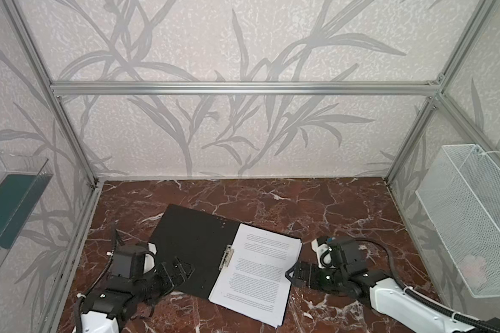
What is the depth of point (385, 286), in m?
0.605
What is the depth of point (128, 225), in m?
1.105
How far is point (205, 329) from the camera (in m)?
0.868
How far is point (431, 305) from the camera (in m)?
0.512
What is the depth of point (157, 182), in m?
1.234
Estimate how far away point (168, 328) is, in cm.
86.9
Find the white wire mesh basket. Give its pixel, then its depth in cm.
(480, 237), 81.4 cm
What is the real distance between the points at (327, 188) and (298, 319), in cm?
54.3
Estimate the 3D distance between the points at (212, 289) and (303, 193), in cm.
51.9
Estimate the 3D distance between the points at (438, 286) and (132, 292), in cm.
94.9
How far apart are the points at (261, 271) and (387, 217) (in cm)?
52.3
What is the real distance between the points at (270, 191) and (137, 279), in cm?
67.0
